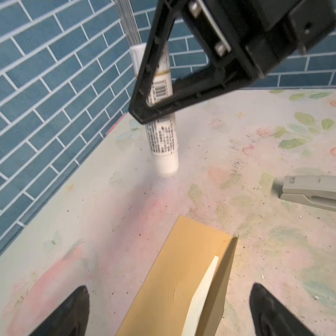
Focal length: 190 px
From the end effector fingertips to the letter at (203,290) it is 221 millimetres.
